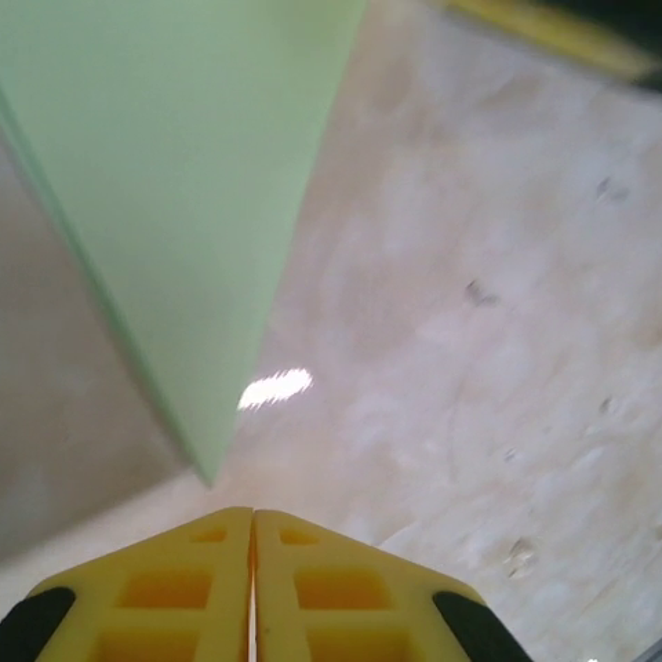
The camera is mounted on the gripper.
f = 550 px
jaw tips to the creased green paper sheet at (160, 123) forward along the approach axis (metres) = 0.025
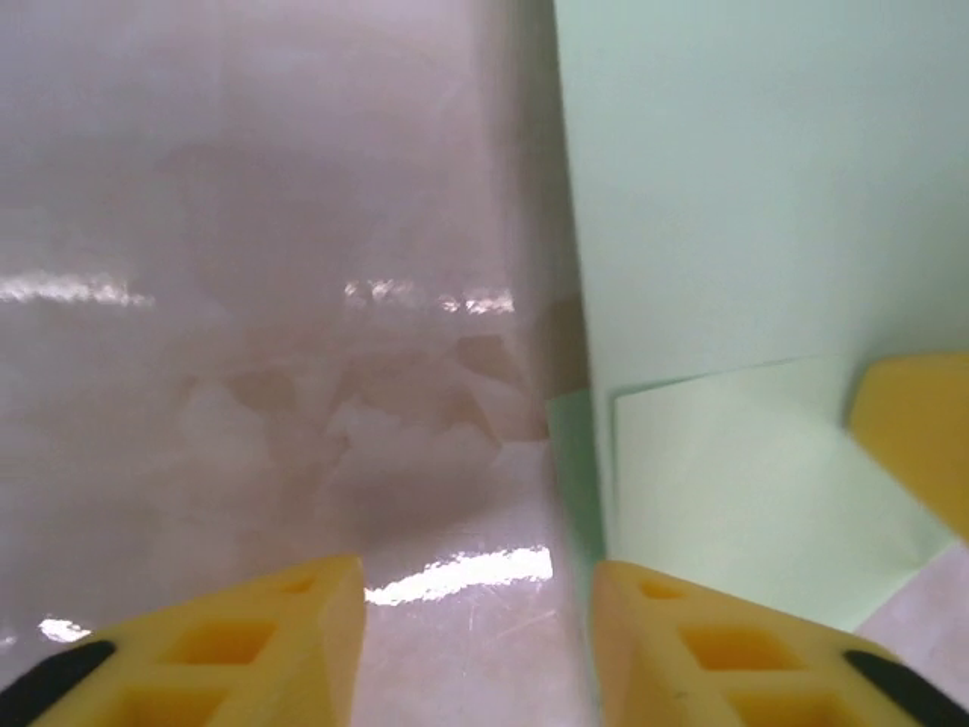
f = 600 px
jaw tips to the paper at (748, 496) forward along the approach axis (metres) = 0.034
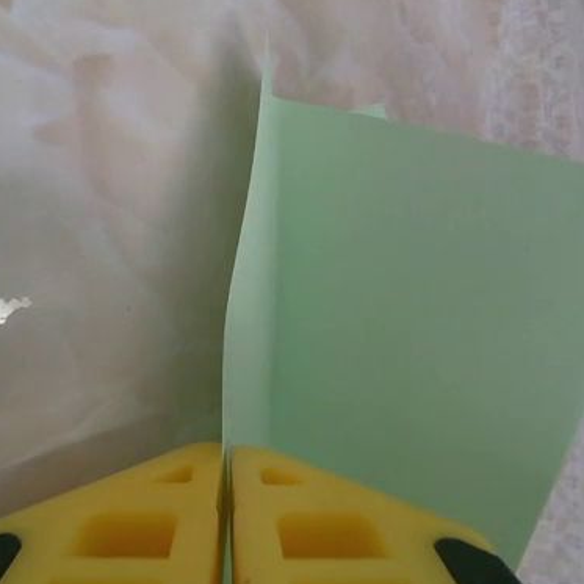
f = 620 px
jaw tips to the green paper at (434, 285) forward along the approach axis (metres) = 0.036
